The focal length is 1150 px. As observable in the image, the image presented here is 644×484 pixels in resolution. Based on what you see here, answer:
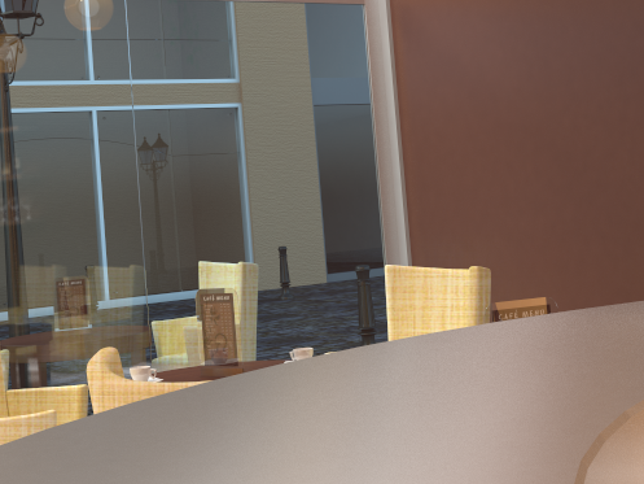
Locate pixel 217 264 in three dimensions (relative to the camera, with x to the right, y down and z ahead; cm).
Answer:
(-58, 12, 634)

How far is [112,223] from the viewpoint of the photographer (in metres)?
6.03

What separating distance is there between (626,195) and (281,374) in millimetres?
4311

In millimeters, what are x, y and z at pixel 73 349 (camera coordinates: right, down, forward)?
(-1272, 546, 5918)

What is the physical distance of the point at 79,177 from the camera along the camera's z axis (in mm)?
5941

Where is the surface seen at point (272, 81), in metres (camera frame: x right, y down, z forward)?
(-0.28, -0.92, 6.54)

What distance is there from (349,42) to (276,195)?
106cm

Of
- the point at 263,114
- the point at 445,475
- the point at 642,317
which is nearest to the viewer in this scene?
the point at 445,475

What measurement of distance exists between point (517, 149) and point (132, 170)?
2.03 meters

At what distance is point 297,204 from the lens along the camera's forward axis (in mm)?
6616

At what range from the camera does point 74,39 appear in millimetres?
5933

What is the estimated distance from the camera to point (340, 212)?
6763mm

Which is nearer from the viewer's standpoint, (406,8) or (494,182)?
(494,182)

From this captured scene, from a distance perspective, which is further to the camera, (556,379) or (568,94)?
(568,94)

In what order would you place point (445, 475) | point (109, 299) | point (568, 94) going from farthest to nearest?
point (109, 299) > point (568, 94) > point (445, 475)

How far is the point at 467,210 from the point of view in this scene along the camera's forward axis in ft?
21.1

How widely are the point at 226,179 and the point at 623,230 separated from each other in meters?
2.20

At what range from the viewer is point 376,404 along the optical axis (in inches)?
42.2

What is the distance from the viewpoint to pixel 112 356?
8.23ft

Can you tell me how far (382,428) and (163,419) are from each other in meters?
0.23

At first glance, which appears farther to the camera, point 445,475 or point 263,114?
point 263,114

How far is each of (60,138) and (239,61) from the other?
1144 mm

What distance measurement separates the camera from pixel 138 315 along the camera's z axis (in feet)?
20.0
